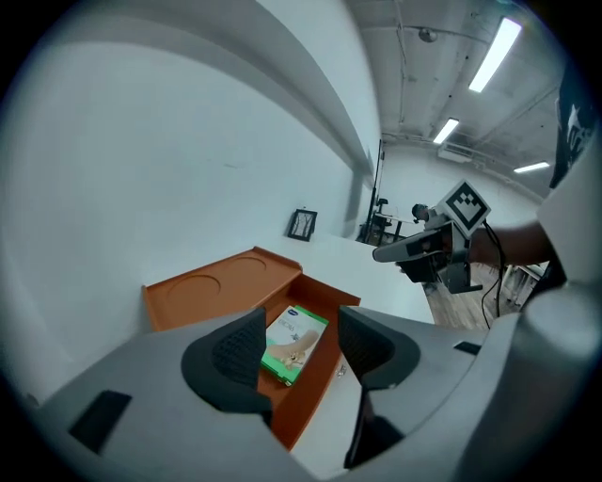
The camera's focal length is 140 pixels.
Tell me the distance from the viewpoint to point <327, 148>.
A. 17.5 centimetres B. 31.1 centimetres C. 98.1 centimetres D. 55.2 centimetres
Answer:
C
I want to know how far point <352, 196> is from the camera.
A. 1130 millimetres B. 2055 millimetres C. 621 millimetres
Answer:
B
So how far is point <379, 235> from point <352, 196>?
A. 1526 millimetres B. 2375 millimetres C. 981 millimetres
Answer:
B
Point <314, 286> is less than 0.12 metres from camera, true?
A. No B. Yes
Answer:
A
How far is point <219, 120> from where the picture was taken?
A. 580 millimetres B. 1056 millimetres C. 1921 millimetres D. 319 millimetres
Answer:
D
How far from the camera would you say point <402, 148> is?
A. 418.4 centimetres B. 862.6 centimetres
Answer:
A
